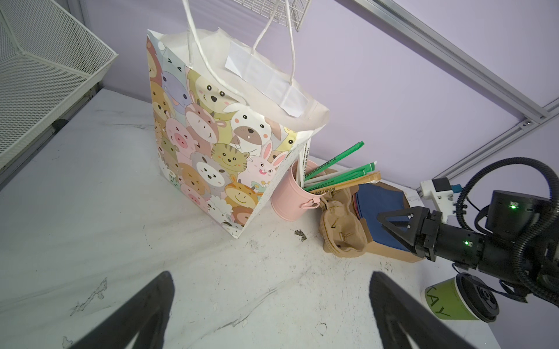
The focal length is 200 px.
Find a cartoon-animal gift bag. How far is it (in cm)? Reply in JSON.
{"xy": [237, 119], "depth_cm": 22.4}
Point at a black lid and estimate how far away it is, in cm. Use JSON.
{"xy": [478, 297], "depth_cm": 41.2}
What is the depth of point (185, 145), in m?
0.294
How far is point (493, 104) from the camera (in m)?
0.568
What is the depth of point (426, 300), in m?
0.495
